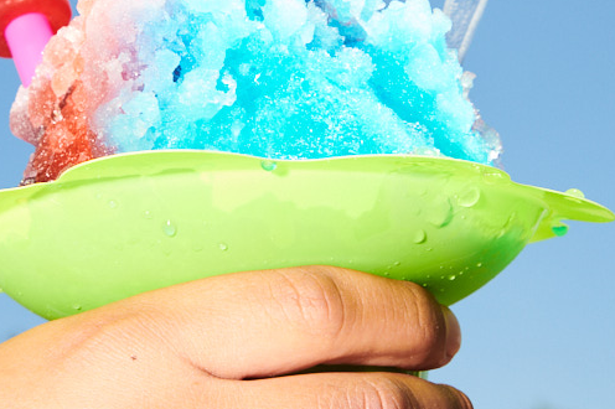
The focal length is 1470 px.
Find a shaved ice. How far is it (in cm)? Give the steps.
Location: (246, 65)
Opposite edges: (41, 65), (469, 76)
Apparent size = √((469 − 41)² + (76 − 65)²) = 428 px
Actual size ≈ 8.0 cm
Distance = focal length × actual size ÷ apparent size = 1470 × 8.0 ÷ 428 = 27.5 cm
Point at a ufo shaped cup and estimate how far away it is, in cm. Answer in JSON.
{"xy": [238, 234], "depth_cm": 25.6}
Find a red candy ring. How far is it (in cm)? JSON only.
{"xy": [16, 8], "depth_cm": 28.6}
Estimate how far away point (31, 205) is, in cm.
26.0
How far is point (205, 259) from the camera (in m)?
0.261
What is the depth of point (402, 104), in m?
0.281
